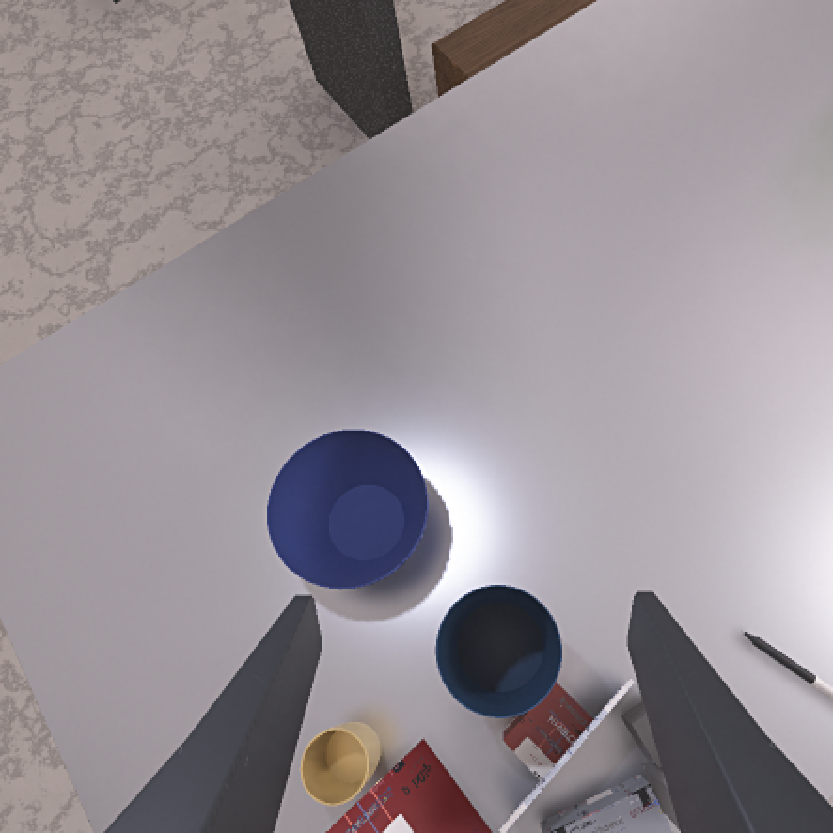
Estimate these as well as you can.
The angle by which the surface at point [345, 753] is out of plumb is 90 deg.
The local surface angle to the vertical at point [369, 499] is 90 deg.
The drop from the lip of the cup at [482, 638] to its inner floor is 0.14 metres.
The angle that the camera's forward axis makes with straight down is 24 deg.
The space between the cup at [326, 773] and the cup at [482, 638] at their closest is 0.10 metres.
